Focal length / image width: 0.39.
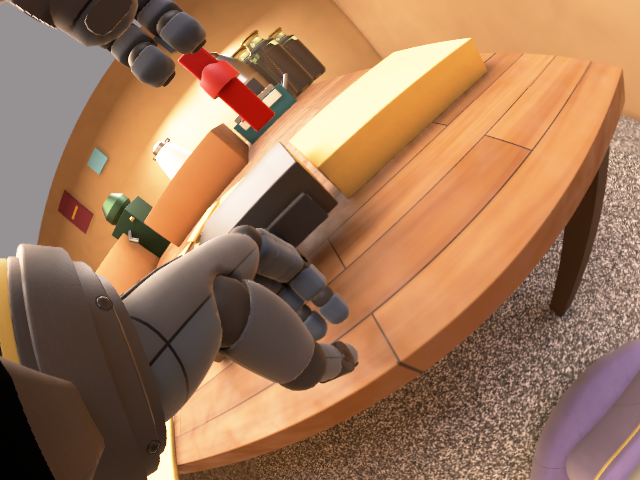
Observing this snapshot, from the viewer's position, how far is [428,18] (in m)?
1.212

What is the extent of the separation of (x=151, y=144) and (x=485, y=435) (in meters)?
3.194

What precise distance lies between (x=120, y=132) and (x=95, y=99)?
0.539 m

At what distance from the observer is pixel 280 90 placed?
119.6 cm

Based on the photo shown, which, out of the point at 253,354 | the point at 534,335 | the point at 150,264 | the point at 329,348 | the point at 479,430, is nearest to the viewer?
the point at 253,354

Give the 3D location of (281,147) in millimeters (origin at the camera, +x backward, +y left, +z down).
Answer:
(-275, 45, -108)

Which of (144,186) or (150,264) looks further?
(144,186)

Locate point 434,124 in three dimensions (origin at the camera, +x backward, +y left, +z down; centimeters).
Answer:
(-27.2, -14.6, -14.8)

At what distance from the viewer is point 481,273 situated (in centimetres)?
14.3

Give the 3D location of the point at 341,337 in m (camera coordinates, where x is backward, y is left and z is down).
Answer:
(-0.194, -0.018, 0.080)

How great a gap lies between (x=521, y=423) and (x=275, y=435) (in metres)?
0.769

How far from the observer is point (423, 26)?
133.3 centimetres

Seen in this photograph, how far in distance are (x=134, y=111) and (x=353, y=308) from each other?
9.433 ft

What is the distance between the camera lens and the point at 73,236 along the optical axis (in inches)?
84.75

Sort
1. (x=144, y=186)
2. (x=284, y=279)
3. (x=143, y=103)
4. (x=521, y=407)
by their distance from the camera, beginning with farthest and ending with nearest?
(x=144, y=186) > (x=143, y=103) > (x=521, y=407) > (x=284, y=279)

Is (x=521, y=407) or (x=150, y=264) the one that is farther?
(x=150, y=264)

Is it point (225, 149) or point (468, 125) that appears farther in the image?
point (225, 149)

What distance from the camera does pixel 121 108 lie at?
174.8cm

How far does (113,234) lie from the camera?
1.361m

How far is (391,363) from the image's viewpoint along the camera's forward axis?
0.152 m

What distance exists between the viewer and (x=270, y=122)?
1.277 m

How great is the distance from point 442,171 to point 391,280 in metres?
0.122

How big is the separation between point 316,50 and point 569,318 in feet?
9.254
